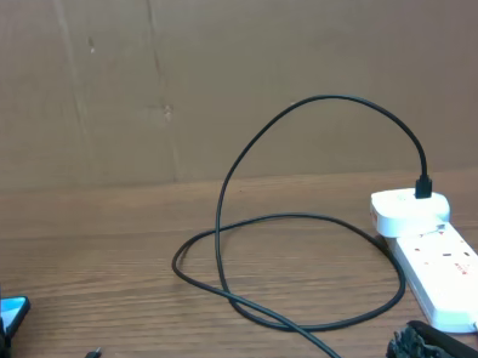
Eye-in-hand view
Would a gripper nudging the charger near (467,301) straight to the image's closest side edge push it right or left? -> right
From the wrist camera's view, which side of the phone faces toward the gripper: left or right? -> right
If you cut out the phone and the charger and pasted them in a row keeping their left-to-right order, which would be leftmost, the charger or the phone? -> the phone
